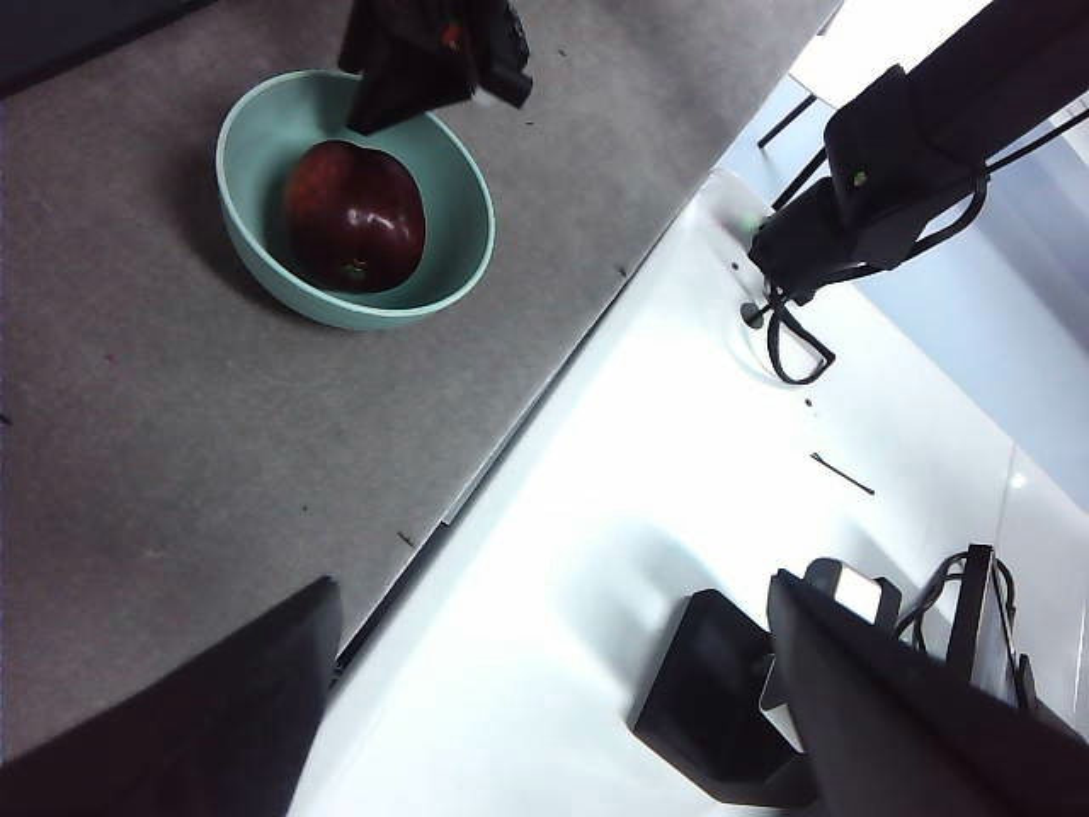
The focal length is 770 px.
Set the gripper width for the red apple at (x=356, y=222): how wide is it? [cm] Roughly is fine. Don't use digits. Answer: six centimetres
